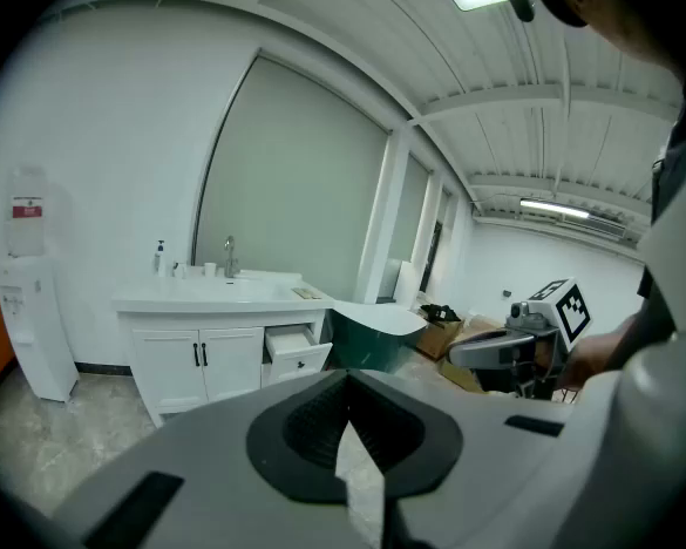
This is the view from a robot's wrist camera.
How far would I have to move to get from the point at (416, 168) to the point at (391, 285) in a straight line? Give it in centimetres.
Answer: Measured point to point, the point at (416, 168) and the point at (391, 285) are 180.9 centimetres apart.
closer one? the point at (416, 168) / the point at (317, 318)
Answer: Looking at the point at (416, 168) and the point at (317, 318), the camera sits closer to the point at (317, 318).
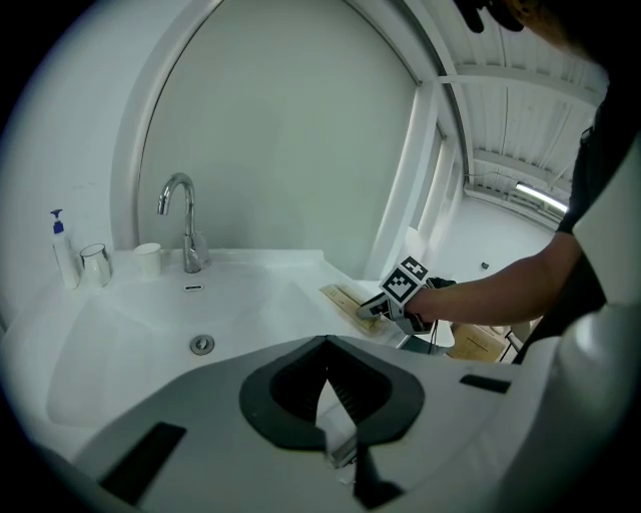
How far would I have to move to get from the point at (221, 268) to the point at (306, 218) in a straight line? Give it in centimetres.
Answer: Measured point to point, the point at (221, 268) and the point at (306, 218) are 52.1 centimetres apart.
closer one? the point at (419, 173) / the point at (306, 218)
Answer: Looking at the point at (419, 173) and the point at (306, 218), the camera sits closer to the point at (306, 218).
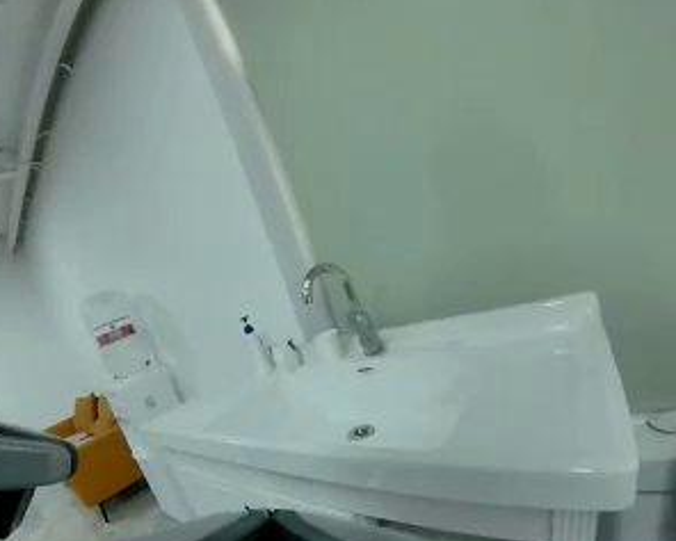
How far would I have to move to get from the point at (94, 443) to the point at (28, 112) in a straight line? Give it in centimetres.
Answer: Measured point to point, the point at (94, 443) and the point at (28, 112) are 224.9 centimetres apart.
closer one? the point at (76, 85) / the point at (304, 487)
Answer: Looking at the point at (76, 85) and the point at (304, 487), the camera sits closer to the point at (304, 487).
